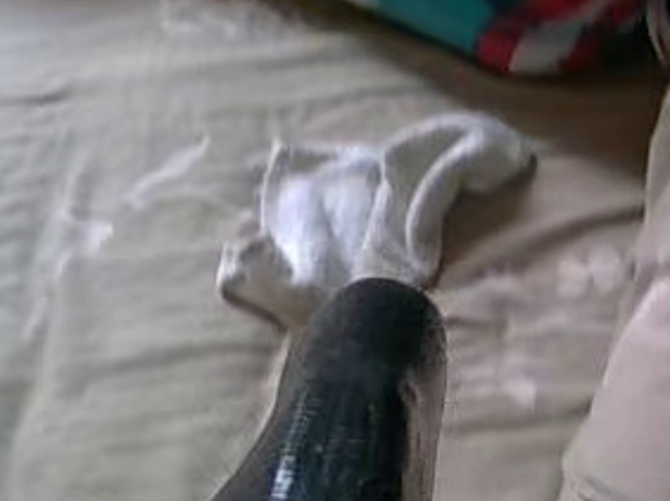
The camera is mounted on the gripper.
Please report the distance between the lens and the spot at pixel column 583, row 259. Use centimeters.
Roughly 56.8 cm from the viewpoint.
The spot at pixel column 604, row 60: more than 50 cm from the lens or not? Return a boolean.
true
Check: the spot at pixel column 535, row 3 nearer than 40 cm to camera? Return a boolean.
false
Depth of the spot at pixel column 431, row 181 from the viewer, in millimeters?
It's roughly 603 mm from the lens.
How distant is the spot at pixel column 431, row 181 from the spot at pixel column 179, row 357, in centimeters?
Roughly 18.5 cm.
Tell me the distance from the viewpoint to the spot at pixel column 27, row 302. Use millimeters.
625 mm.
